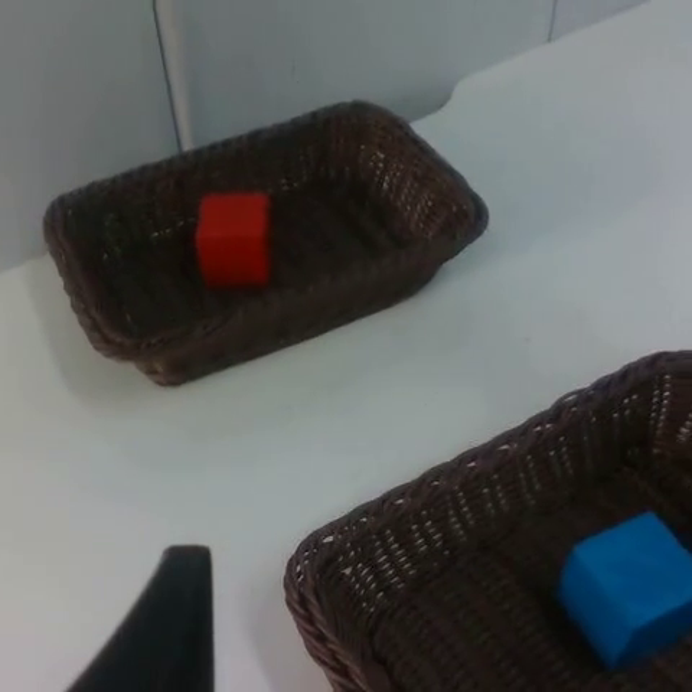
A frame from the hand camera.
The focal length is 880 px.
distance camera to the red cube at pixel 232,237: 630 mm
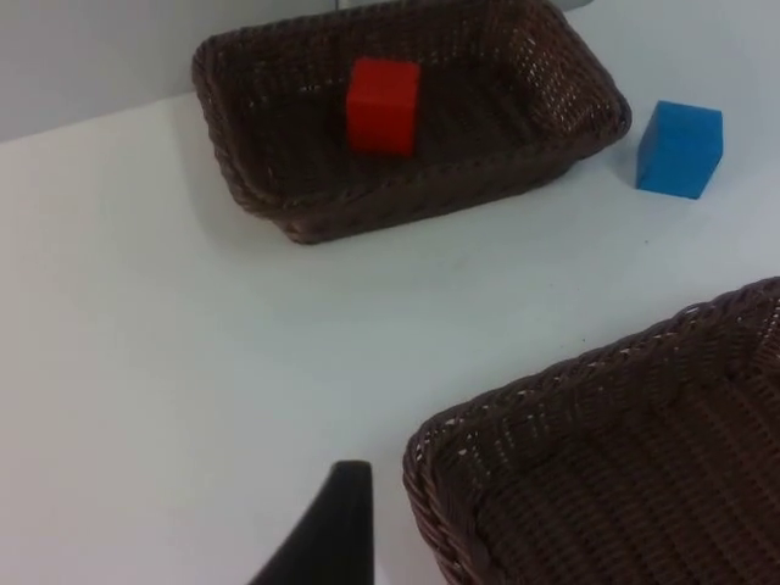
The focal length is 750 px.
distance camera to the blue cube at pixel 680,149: 552 mm
